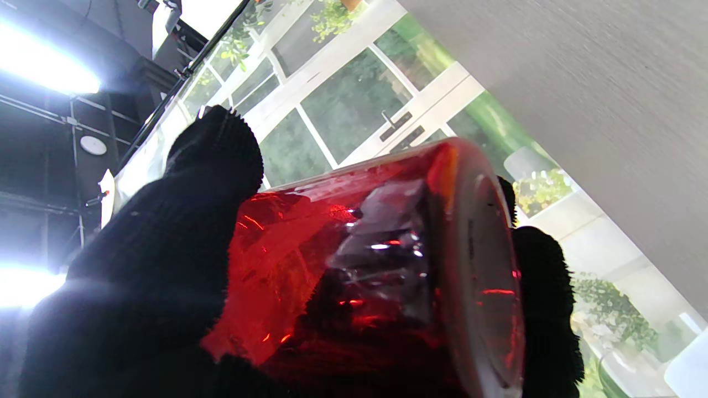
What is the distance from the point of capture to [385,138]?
59.0 centimetres

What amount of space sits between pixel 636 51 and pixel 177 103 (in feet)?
3.910

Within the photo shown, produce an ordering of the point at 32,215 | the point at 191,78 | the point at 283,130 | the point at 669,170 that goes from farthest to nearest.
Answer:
the point at 32,215
the point at 191,78
the point at 283,130
the point at 669,170

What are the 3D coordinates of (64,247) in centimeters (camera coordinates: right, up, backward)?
(-215.0, -27.2, -227.9)

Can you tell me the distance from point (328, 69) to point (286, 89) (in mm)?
130

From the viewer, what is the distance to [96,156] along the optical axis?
2.700 m

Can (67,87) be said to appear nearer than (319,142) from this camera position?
No

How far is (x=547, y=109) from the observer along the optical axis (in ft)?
1.154

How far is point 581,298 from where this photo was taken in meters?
0.399

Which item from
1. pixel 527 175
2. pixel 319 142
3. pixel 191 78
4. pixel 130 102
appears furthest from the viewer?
pixel 130 102

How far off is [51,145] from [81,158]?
21.9cm

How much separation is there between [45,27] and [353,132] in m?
3.740

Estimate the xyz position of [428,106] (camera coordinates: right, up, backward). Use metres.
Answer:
(0.152, 0.192, -0.553)

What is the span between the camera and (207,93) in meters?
0.967

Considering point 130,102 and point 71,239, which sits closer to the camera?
point 71,239

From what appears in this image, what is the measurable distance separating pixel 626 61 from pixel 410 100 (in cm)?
39.6

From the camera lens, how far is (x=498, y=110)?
1.608 ft

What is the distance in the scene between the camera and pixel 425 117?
554 mm

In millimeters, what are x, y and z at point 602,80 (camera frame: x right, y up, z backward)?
(203, 103, -236)

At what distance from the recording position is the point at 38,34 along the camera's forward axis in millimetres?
2642

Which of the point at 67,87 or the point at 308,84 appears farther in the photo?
the point at 67,87

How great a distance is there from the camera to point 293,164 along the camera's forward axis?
704 millimetres

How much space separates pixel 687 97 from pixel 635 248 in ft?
0.923
